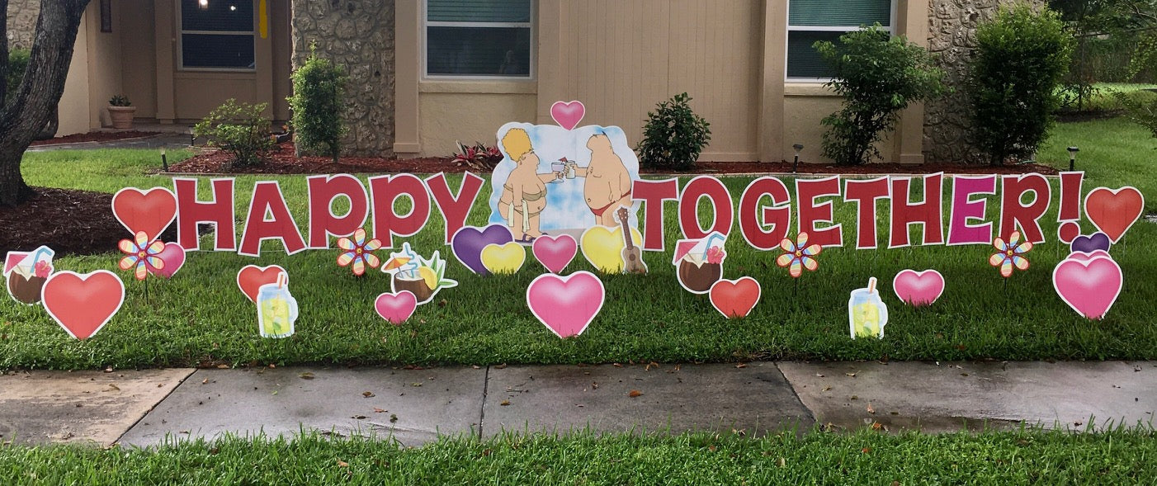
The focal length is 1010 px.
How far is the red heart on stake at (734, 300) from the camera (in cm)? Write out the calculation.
Opposite edges: (708, 295), (761, 295)
Actual size ~ 30.3 cm
Size in pixels = 761 - 708 = 53 px
Depth = focal length * actual size / size in pixels = 1010 * 30.3 / 53 = 577.4 cm
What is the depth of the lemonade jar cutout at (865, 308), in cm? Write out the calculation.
Opposite edges: (870, 277), (869, 338)
Actual size ~ 33.0 cm
Size in pixels = sqrt((870 - 869)**2 + (338 - 277)**2) = 61 px
Depth = focal length * actual size / size in pixels = 1010 * 33.0 / 61 = 546.4 cm
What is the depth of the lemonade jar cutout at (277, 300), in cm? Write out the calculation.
Opposite edges: (278, 272), (285, 337)
Actual size ~ 35.3 cm
Size in pixels = sqrt((285 - 278)**2 + (337 - 272)**2) = 65 px
Depth = focal length * actual size / size in pixels = 1010 * 35.3 / 65 = 548.5 cm
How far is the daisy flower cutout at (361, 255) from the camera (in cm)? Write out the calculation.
Opposite edges: (358, 227), (358, 276)
Actual size ~ 29.4 cm
Size in pixels = 276 - 227 = 49 px
Depth = focal length * actual size / size in pixels = 1010 * 29.4 / 49 = 606.0 cm
